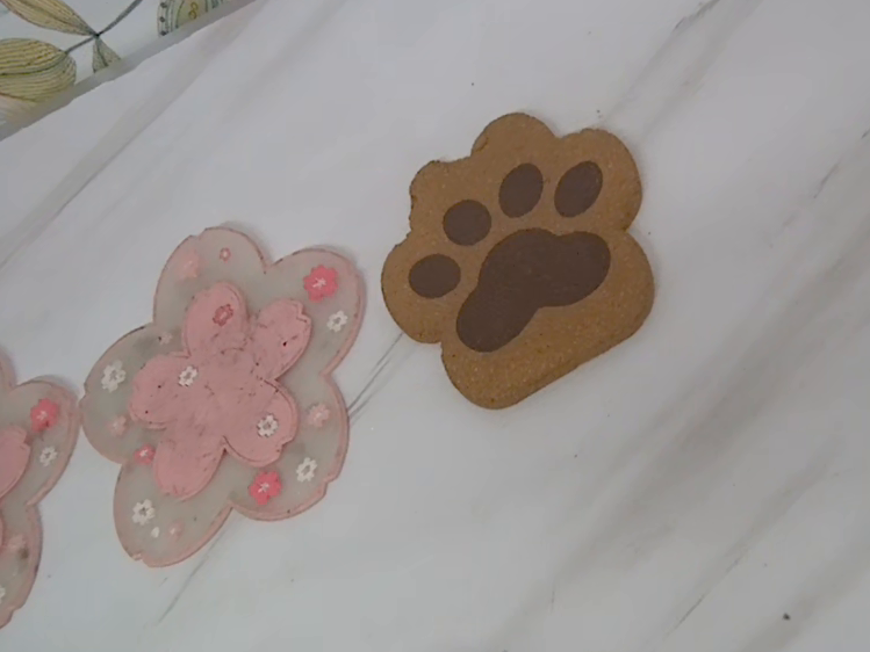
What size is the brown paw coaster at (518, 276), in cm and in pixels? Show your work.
Real span ≈ 11.4 cm
Edge pixels: (399, 326), (639, 182)
Apparent span = √((639 − 399)² + (326 − 182)²) = 280 px
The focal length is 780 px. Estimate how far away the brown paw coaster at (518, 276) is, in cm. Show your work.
Distance from the camera = focal length × real span ÷ apparent span = 780 × 11.4 ÷ 280 = 31.8 cm
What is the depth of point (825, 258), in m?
0.284
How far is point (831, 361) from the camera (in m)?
0.271
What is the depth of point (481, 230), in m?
0.334
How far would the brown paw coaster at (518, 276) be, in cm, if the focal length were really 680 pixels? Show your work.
Distance from the camera = focal length × real span ÷ apparent span = 680 × 11.4 ÷ 280 = 27.7 cm
